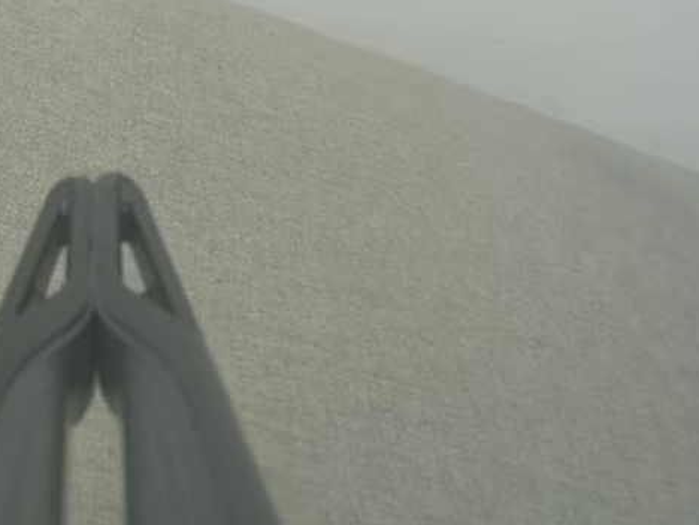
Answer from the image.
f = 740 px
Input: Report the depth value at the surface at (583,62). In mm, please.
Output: 762
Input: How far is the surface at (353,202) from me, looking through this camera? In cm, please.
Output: 34.2
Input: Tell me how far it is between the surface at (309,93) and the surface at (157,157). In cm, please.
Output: 13.4
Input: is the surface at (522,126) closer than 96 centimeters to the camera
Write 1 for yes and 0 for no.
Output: 1
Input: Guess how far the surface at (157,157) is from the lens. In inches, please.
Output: 11.5
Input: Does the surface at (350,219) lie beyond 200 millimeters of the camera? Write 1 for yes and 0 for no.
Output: 1
